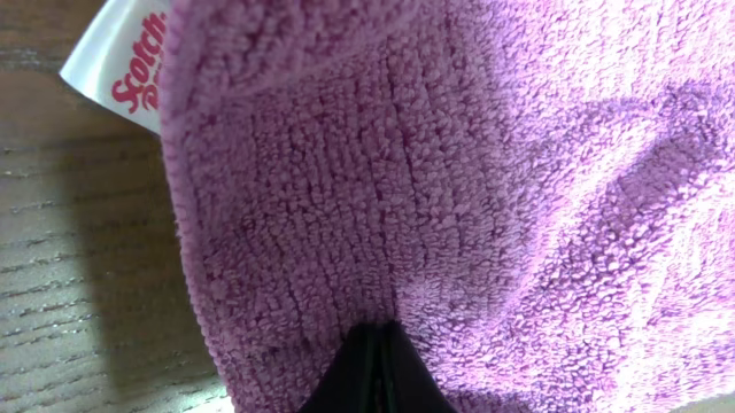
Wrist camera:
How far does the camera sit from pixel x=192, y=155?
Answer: 67 millimetres
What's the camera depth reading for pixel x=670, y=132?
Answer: 102 millimetres
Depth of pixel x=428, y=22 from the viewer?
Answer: 75 millimetres
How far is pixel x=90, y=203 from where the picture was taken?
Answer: 66 millimetres
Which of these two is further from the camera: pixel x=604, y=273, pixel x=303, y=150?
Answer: pixel x=604, y=273
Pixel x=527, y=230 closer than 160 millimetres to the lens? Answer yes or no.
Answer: yes
